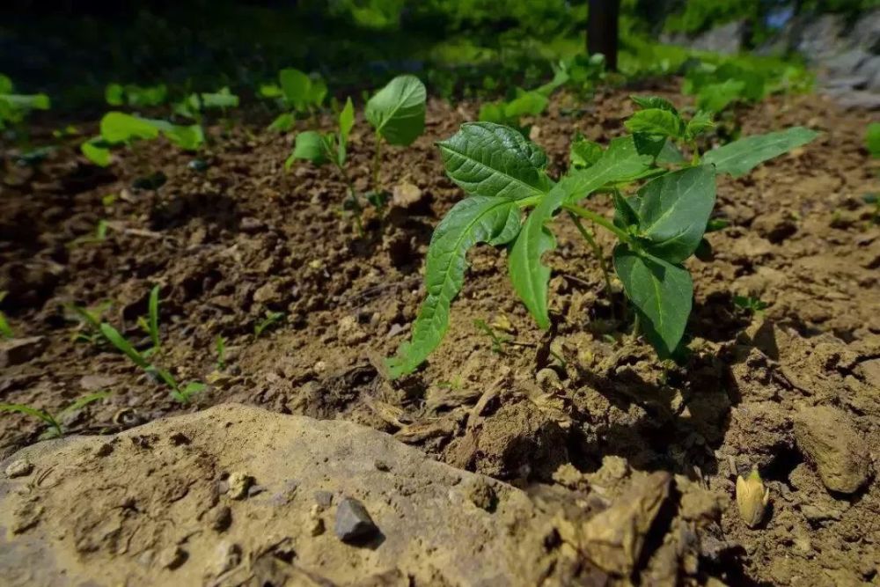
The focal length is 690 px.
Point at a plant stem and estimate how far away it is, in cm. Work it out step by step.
Pixel: (597, 256)
Opposite edges: (571, 212), (613, 316)
Apparent span = √((613 − 571)² + (316 − 212)²) = 112 px
True span ≈ 4.9 cm
Distance from the camera = focal length × true span ÷ apparent span = 690 × 4.9 ÷ 112 = 30.2 cm
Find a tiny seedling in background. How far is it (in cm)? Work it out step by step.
Pixel: (396, 116)
Opposite edges: (373, 190), (411, 76)
Apparent span = √((411 − 373)² + (190 − 76)²) = 120 px
True span ≈ 7.0 cm
Distance from the camera = focal length × true span ÷ apparent span = 690 × 7.0 ÷ 120 = 40.2 cm
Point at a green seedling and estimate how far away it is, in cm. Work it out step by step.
Pixel: (634, 221)
Opposite edges: (427, 260), (814, 136)
Apparent span = √((814 − 427)² + (260 − 136)²) = 406 px
True span ≈ 15.8 cm
Distance from the camera = focal length × true span ÷ apparent span = 690 × 15.8 ÷ 406 = 26.9 cm
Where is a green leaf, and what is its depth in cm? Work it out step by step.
Pixel: (452, 269)
Opposite edges: (394, 377), (491, 197)
Apparent span = √((491 − 394)² + (377 − 197)²) = 204 px
True span ≈ 7.8 cm
Distance from the camera = focal length × true span ÷ apparent span = 690 × 7.8 ÷ 204 = 26.4 cm
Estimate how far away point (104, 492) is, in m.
0.259
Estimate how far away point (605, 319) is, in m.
0.337
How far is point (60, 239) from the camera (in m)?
0.464
